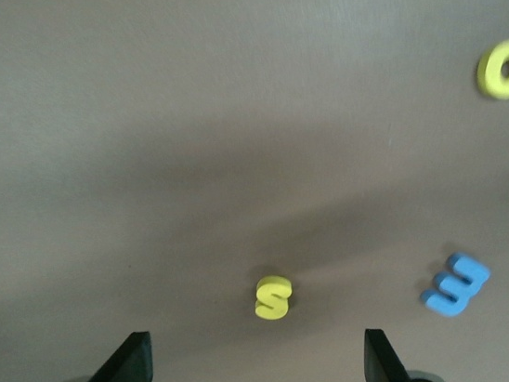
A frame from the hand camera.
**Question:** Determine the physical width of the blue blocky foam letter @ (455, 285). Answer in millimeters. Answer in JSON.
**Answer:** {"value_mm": 23}

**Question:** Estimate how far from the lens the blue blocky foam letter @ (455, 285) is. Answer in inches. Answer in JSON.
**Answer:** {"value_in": 8.2}

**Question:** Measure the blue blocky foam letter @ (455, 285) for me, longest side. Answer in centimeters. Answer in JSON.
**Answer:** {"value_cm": 3.8}

